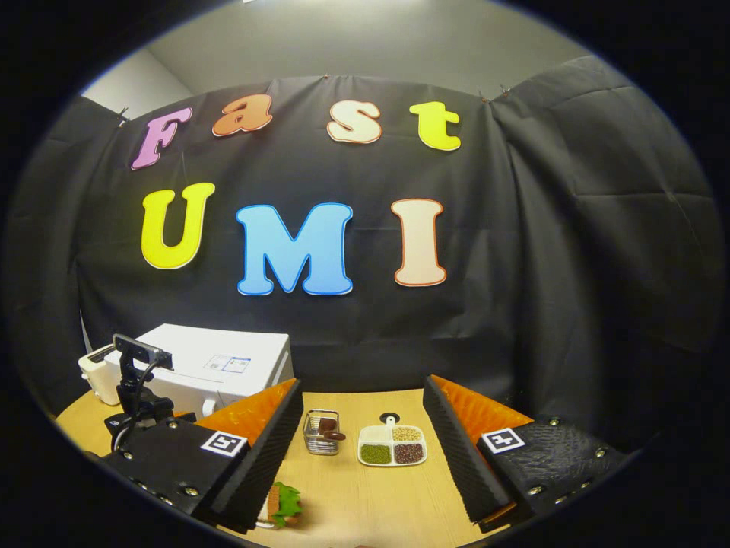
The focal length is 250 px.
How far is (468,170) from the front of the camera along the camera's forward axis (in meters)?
0.754

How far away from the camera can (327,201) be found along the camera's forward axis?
710mm

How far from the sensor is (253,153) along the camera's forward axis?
645 mm

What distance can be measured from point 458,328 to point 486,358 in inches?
6.64

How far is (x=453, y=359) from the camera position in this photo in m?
0.774

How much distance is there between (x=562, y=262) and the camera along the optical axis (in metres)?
0.556

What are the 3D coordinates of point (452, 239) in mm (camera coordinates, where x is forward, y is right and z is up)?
(769, 294, 132)

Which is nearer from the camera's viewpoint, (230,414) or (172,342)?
(230,414)

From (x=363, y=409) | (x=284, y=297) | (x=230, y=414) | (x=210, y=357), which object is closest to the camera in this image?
(x=230, y=414)

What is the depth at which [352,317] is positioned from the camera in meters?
0.746

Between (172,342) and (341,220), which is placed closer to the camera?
(172,342)

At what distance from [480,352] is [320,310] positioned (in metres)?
0.577

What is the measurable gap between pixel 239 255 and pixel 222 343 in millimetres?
313

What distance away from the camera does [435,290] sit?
771mm

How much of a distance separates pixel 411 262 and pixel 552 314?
49.9cm

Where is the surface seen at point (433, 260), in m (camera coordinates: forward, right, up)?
(0.765, 0.220, 0.049)

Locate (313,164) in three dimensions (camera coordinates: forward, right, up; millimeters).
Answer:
(690, -162, 398)

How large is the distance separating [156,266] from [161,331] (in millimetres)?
259

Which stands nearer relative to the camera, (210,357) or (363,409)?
(210,357)

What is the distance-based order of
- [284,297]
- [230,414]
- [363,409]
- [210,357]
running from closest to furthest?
[230,414], [210,357], [363,409], [284,297]

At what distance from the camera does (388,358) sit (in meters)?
0.751

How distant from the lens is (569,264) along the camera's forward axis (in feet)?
1.749

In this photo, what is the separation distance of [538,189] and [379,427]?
942 mm
